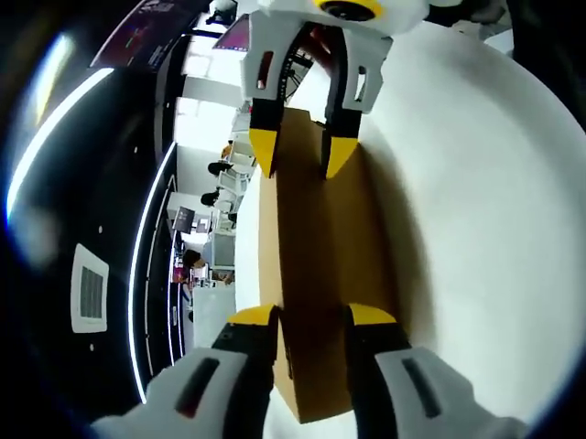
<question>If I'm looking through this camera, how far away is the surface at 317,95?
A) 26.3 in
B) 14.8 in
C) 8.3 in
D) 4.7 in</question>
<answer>B)</answer>
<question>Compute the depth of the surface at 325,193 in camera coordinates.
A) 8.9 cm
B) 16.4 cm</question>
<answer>B)</answer>
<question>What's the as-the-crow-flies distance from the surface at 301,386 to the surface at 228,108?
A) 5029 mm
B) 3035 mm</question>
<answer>A)</answer>
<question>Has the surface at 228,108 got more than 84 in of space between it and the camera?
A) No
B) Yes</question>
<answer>B)</answer>
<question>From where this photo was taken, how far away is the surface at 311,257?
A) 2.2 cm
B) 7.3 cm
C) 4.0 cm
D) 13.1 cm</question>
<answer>D)</answer>
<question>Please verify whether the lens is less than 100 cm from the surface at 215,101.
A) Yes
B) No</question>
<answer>B)</answer>
